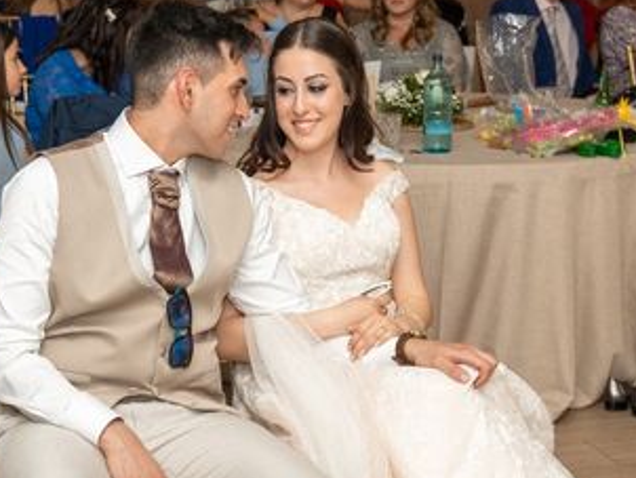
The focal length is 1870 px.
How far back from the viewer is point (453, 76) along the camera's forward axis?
683 centimetres

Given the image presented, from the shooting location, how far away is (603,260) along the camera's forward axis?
542 centimetres

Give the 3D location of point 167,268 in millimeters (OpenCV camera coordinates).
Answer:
(-266, 52, 3297)

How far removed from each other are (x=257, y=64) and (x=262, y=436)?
3604mm

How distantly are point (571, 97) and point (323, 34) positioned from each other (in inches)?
118

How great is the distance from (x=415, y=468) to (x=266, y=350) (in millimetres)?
358

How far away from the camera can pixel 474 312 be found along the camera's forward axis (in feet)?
17.6

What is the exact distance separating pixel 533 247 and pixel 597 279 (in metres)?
0.25

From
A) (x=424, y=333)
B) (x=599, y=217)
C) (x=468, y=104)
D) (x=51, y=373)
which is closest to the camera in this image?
(x=51, y=373)

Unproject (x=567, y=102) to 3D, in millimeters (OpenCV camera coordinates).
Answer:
(841, -461, 6286)

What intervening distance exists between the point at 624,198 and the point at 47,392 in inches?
105

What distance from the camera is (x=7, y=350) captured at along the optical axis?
323cm

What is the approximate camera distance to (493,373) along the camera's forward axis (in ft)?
12.0

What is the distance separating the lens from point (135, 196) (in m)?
3.33

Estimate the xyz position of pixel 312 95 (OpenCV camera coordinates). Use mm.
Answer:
(-11, -303, 3951)

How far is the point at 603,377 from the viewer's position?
5.56 meters

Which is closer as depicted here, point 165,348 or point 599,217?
point 165,348

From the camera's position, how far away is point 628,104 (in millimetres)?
5905

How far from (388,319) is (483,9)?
33.5 feet

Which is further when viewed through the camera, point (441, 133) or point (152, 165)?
point (441, 133)

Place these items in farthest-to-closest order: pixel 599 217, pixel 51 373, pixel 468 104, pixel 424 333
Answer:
1. pixel 468 104
2. pixel 599 217
3. pixel 424 333
4. pixel 51 373

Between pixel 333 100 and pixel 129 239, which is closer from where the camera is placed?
pixel 129 239

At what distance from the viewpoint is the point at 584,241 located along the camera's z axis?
213 inches
